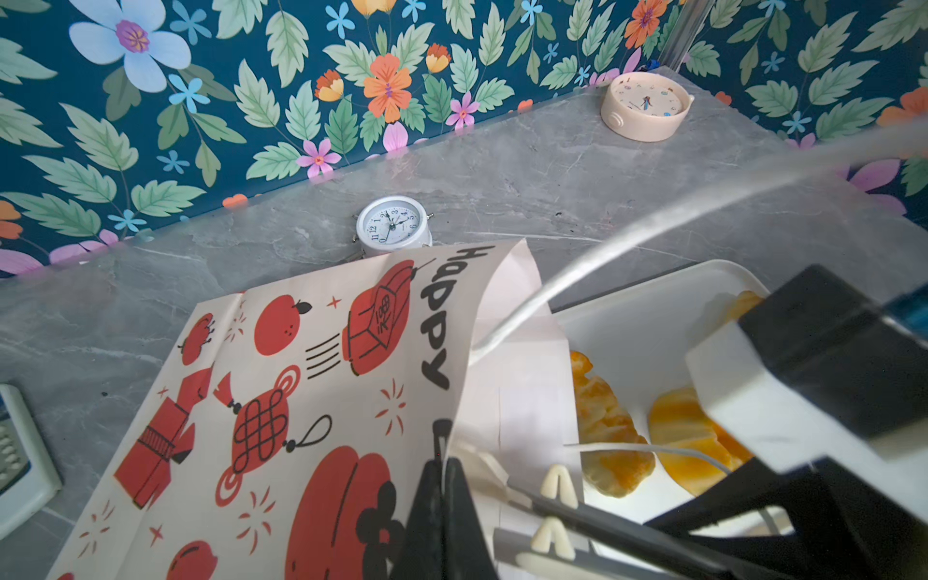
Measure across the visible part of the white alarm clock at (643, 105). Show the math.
Actual size ≈ 11.9 cm
Edge pixels: (606, 91), (681, 121)
Size in pixels = √((681 - 606)² + (121 - 91)²) = 81 px
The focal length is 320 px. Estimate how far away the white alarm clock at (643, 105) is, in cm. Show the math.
Depth = focal length · actual size / size in pixels = 320 · 11.9 / 81 = 47.0 cm
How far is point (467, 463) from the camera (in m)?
0.18
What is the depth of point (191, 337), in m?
0.25
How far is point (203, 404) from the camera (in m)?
0.20
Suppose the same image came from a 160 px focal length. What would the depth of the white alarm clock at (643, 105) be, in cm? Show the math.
Depth = focal length · actual size / size in pixels = 160 · 11.9 / 81 = 23.5 cm
